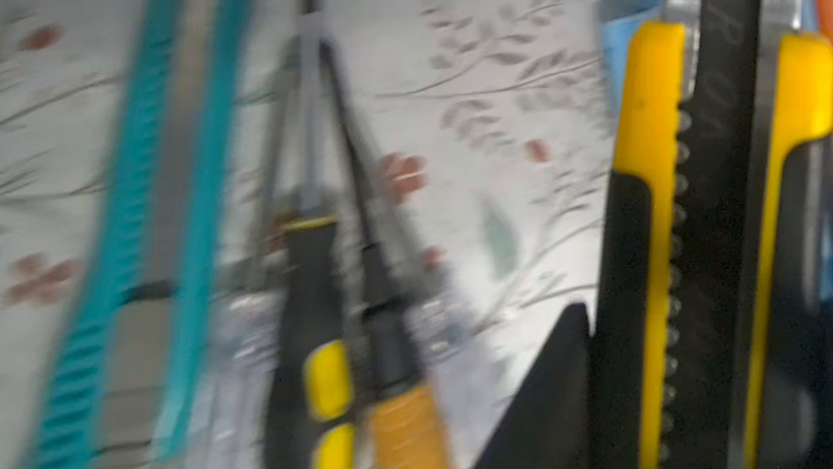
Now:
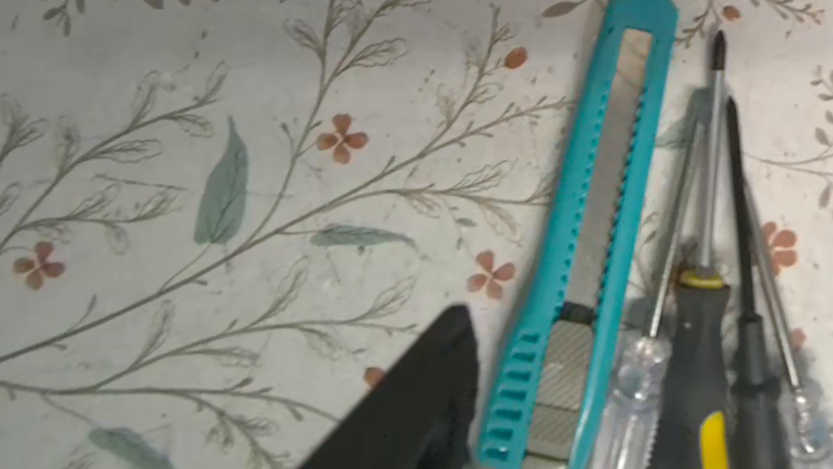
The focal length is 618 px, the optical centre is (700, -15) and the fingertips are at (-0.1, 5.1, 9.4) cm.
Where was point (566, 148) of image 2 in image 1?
[120, 124]
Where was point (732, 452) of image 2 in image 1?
[357, 375]
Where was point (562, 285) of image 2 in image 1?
[127, 267]
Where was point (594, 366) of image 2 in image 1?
[180, 339]
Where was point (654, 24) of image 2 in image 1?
out of view
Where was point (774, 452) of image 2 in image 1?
[404, 362]
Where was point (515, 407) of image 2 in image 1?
[78, 407]
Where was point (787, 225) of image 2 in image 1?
[411, 152]
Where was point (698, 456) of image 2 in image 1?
[305, 387]
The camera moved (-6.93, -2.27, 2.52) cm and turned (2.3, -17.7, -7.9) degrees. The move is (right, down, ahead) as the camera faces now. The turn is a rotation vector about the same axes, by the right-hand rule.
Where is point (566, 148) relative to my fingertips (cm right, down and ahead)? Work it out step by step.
In image 1: (120, 124)
Lens distortion: small
With the camera's turn undone = (120, 124) rotated by (-2.3, 17.7, 7.9) degrees = (391, 66)
Parallax in x = 391 - 566 = -175 px
Pixels from centre = 391 - 700 = -309 px
Depth = (focal length * move right - pixels from centre * move ahead) / parallax = (618 * (-6.93) - (-309) * 2.52) / (-175) = (-4282.74 - (-778.68)) / (-175) = -3504.06 / (-175) = 20.0 cm
Right of the camera: about -4.3 cm
Down from the camera: about 4.9 cm
From the fingertips = (right, down, depth) - fingertips = (-4.3, 4.9, 20.0) - (-0.1, 5.1, 9.4) = (-4.2, -0.2, 10.6) cm
Between the fingers? no
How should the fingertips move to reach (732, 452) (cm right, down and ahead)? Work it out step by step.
In image 1: (357, 375)
Lens distortion: small
With the camera's turn undone = (357, 375) rotated by (-2.3, 17.7, 7.9) degrees = (526, 327)
Parallax in x = 526 - 732 = -206 px
Pixels from centre = 526 - 700 = -174 px
Depth = (focal length * move right - pixels from centre * move ahead) / parallax = (618 * (-6.93) - (-174) * 2.52) / (-206) = (-4282.74 - (-438.48)) / (-206) = -3844.26 / (-206) = 18.7 cm
Right of the camera: about 1.0 cm
Down from the camera: about 13.3 cm
From the fingertips = (right, down, depth) - fingertips = (1.0, 13.3, 18.7) - (-0.1, 5.1, 9.4) = (1.1, 8.2, 9.3) cm
Between the fingers? no
